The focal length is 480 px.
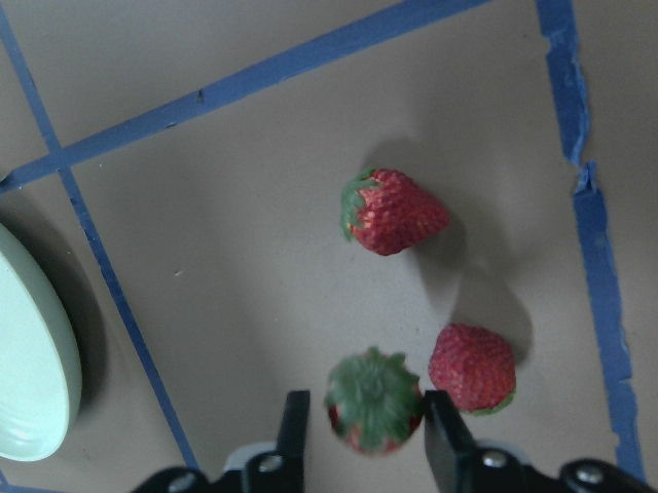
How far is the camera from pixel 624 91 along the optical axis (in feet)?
0.484

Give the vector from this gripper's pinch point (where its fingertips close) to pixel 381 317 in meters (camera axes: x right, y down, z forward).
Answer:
(0.010, -0.027, 0.048)

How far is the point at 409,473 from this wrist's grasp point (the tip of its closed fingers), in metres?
0.095

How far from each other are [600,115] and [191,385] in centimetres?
23.8

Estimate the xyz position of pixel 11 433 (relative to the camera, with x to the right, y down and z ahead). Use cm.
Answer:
(-22.0, 12.9, 32.8)

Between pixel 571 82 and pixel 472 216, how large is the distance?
5.4cm

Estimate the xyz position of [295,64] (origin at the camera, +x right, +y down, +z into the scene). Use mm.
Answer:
(-13, -71, 184)

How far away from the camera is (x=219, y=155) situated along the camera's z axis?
212 millimetres

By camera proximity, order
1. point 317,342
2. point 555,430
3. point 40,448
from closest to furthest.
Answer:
point 555,430 < point 317,342 < point 40,448

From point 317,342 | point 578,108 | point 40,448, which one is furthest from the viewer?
point 40,448

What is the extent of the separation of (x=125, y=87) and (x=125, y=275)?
10.0 cm

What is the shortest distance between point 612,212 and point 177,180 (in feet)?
0.592

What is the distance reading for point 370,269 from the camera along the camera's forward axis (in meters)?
0.203

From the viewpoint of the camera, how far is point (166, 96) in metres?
0.212

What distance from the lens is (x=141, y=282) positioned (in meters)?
0.259

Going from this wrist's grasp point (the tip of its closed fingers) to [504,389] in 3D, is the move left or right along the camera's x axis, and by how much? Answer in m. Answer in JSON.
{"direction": "right", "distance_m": 0.050}

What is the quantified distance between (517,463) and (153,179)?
0.639ft

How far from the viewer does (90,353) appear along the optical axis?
29.7 centimetres

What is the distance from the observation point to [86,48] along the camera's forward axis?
0.219 meters

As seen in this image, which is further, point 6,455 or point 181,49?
point 6,455

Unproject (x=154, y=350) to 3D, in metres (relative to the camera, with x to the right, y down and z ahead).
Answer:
(-0.101, 0.059, 0.274)

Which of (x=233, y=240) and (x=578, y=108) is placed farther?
(x=233, y=240)

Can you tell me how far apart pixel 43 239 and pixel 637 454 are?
313 millimetres

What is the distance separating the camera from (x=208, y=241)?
0.231m

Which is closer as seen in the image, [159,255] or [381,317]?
[381,317]

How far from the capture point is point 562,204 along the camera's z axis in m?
0.165

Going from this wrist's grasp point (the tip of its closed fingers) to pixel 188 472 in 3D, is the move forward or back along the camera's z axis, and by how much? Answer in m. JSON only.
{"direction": "back", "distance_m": 0.053}
